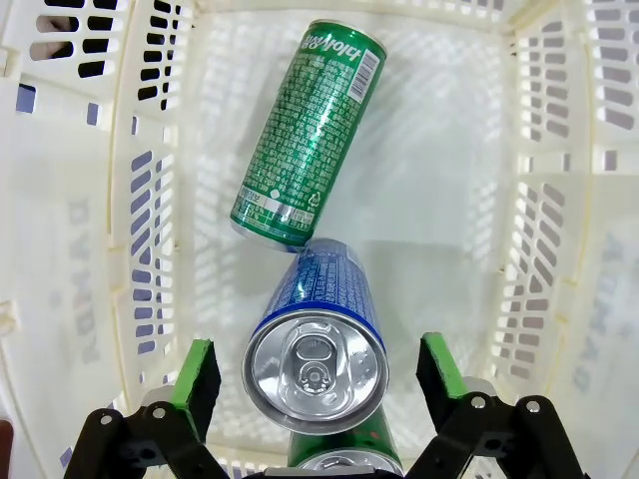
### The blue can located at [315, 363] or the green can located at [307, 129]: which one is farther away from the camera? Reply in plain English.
It would be the green can.

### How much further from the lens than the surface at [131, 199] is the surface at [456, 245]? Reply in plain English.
by 7.0 cm

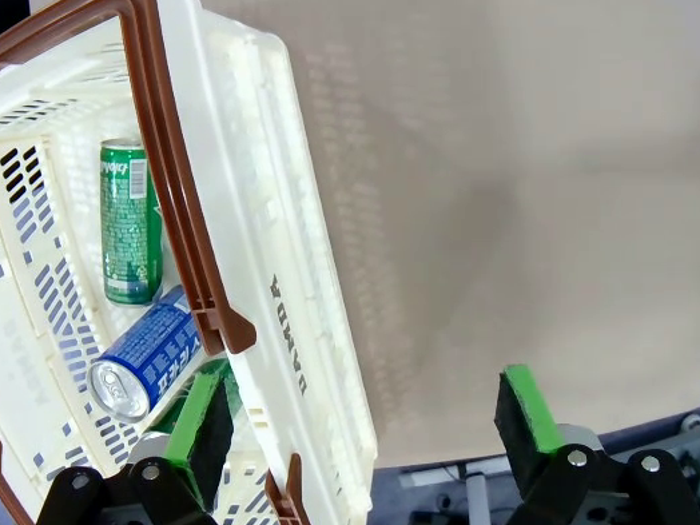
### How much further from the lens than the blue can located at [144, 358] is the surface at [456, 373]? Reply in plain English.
by 9.9 cm

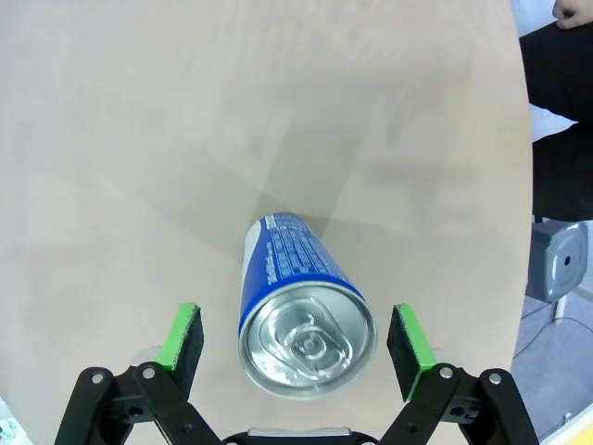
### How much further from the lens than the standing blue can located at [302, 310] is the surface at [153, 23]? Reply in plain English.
by 7.5 cm

